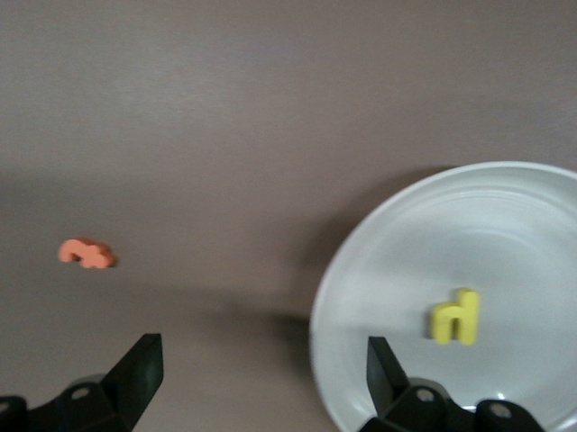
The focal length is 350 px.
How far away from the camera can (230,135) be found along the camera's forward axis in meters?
0.21

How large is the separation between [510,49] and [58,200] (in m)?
0.28

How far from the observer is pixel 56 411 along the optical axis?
0.10 meters

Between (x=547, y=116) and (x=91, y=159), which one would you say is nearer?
(x=547, y=116)

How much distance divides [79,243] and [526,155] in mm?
275

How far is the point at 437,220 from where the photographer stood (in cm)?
20.1

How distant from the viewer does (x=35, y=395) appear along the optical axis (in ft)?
0.81

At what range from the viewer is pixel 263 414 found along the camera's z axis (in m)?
0.24

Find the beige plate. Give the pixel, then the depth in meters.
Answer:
(542, 193), 0.188 meters

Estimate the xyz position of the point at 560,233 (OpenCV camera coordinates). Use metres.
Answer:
(0.154, 0.009, 0.197)

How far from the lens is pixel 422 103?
7.81 inches

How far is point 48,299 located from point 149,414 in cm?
10.6

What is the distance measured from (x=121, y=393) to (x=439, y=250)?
0.574 ft

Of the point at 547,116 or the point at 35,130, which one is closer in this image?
the point at 547,116

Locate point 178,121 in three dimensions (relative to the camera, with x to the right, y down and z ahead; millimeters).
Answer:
(-67, -58, 209)

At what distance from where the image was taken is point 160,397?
9.43 inches

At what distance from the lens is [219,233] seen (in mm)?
218
